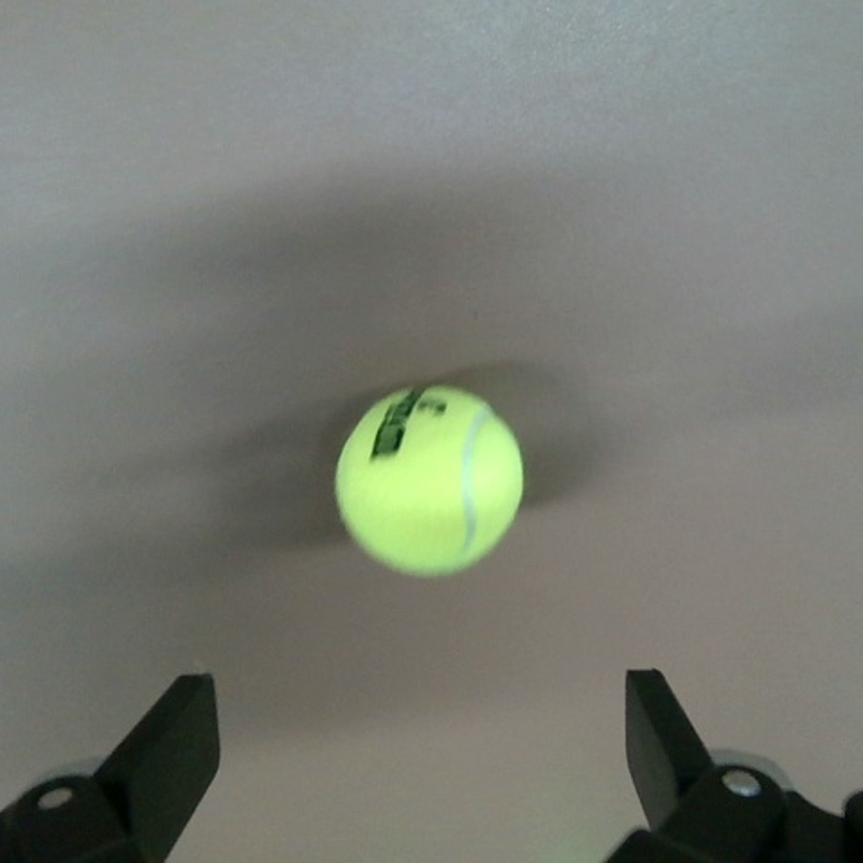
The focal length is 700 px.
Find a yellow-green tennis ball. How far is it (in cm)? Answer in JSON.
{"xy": [430, 471], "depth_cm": 24.2}
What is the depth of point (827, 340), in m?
0.274
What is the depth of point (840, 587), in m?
0.326
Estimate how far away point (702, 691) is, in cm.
35.4
